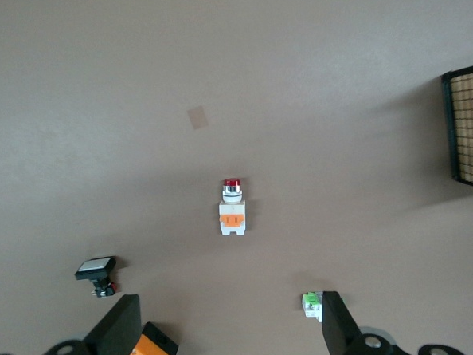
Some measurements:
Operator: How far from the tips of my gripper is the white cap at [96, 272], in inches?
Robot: 15.1 inches
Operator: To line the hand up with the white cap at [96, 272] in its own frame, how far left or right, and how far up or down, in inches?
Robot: 8.9 inches to the left / 3.9 inches down
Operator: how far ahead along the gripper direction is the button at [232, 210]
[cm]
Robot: 28.3 centimeters
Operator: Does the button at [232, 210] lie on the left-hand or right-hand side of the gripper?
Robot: left
